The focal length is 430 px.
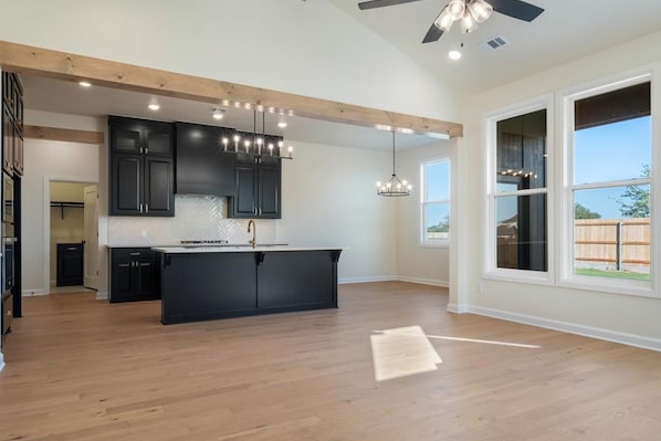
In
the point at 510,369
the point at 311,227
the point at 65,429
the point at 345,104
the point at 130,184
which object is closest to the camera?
the point at 65,429

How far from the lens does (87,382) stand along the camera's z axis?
3.13 meters

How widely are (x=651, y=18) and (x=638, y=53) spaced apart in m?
0.36

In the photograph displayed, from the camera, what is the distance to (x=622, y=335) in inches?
168

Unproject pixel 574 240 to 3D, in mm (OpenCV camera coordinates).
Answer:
(2766, 226, 4868)

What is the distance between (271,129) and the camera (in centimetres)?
805

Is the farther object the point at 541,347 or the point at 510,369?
the point at 541,347

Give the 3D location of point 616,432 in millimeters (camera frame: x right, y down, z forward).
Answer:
(1595, 1185, 2384)

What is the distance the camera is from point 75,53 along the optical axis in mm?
3668

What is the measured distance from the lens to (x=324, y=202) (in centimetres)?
934

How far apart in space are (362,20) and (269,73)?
1441mm

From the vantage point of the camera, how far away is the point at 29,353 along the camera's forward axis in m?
3.89

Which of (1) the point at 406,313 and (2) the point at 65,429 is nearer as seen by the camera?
(2) the point at 65,429

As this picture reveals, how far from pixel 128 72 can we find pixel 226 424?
3.12 metres

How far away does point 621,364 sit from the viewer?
3.62 meters

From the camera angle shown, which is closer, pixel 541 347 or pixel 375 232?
pixel 541 347

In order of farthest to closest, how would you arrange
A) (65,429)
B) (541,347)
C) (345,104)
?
(345,104) → (541,347) → (65,429)

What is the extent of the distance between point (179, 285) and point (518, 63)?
4.87 metres

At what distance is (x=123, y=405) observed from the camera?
2.73 m

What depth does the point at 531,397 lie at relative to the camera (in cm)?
288

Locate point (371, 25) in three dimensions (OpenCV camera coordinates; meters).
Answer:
(0.50, -2.35, 5.20)

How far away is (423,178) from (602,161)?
16.2ft

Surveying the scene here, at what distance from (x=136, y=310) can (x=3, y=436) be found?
13.1 ft
